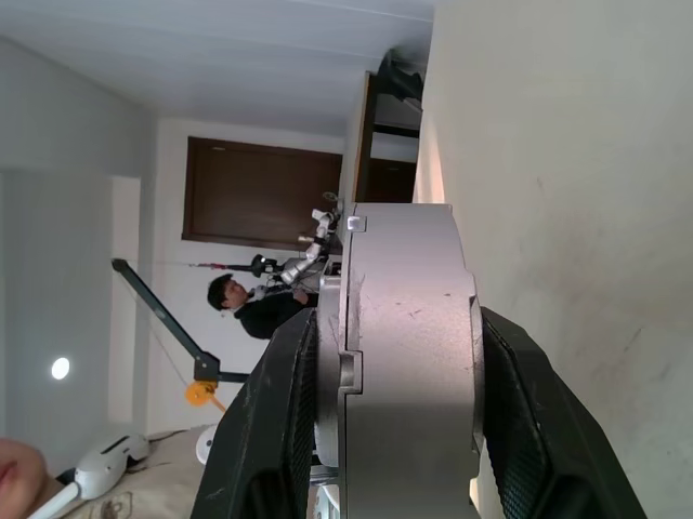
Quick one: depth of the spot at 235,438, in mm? Around 64 mm
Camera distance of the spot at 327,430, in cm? Around 8.2 cm
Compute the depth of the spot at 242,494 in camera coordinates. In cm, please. Around 5.7 cm
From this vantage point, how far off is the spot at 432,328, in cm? Around 8.0 cm
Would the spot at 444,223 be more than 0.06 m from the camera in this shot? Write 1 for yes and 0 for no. 1
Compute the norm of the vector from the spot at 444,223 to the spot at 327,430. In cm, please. Around 5.2 cm
